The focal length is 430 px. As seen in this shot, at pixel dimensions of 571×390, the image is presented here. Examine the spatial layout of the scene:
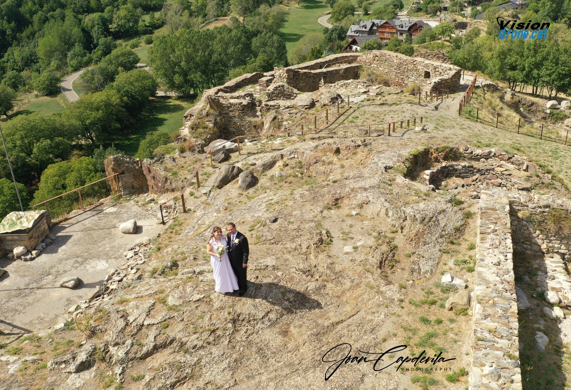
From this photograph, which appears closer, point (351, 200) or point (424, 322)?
point (424, 322)

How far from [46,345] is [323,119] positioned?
16.7 meters

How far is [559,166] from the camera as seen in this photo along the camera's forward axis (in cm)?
1744

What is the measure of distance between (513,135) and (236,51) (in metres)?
47.3

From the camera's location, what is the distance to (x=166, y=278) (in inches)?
428

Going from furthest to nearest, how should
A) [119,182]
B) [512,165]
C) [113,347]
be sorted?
[119,182]
[512,165]
[113,347]

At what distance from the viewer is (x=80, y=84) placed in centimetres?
7944

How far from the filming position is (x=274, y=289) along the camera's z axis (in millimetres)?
9867

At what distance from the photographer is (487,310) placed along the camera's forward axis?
27.7 feet

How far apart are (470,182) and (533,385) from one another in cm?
867

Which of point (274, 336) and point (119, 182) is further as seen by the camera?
point (119, 182)

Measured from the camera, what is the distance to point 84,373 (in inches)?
332

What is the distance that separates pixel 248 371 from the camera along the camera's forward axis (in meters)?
8.13

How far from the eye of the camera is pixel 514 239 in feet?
39.1

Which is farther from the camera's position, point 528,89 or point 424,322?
point 528,89

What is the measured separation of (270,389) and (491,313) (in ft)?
14.8

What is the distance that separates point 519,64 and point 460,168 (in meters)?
29.1

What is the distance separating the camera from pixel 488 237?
1055 cm

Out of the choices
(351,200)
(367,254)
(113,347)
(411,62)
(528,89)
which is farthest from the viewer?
(528,89)

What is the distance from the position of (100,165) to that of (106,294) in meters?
36.0

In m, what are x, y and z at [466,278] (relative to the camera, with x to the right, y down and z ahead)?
(4.25, 1.97, 10.05)

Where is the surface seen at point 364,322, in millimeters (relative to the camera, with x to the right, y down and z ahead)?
(1658, 2680, 8992)

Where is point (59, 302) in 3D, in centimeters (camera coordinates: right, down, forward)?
(-663, 316, 1253)
